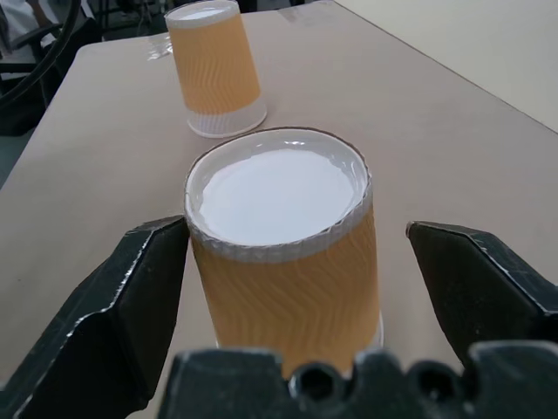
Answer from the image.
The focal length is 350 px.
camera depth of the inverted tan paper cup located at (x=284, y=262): 0.078 meters
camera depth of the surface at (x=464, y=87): 0.289 meters
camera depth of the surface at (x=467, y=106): 0.266 meters
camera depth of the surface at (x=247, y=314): 0.088 meters
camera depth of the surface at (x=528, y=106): 0.255 meters
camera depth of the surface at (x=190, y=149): 0.271 meters
